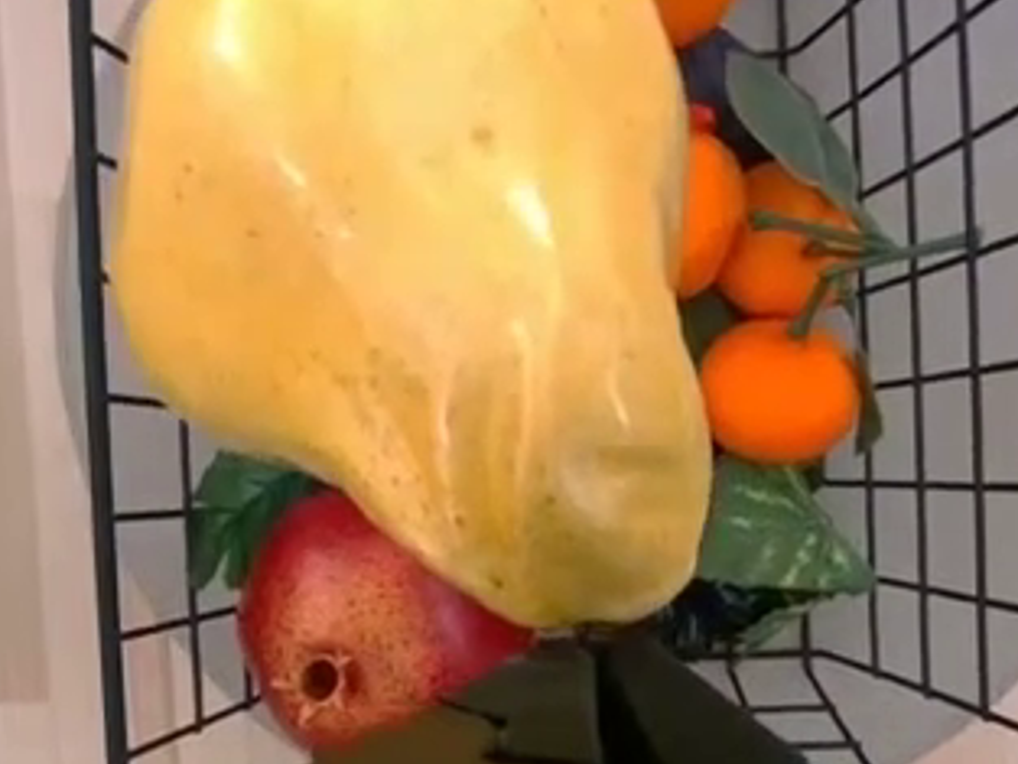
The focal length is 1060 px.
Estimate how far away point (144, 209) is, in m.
0.13
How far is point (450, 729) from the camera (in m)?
0.08
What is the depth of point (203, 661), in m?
0.37
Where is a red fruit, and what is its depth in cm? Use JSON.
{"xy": [362, 638], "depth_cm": 25.5}
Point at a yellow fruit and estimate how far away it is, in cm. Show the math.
Pixel: (391, 255)
Opposite edges: (115, 276), (671, 276)
Span in the image = 671 - 115 = 556 px
Actual span ≈ 6.8 cm
Distance from the camera = focal length * actual span / span in the image = 1060 * 6.8 / 556 = 13.0 cm
